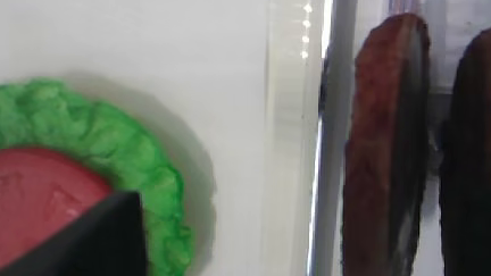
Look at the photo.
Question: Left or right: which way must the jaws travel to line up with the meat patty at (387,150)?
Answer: Should be right.

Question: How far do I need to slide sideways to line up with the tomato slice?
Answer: Approximately 10.8 cm to the left.

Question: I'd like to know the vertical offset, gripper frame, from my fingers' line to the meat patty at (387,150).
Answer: Shift 1.0 cm up to line up.

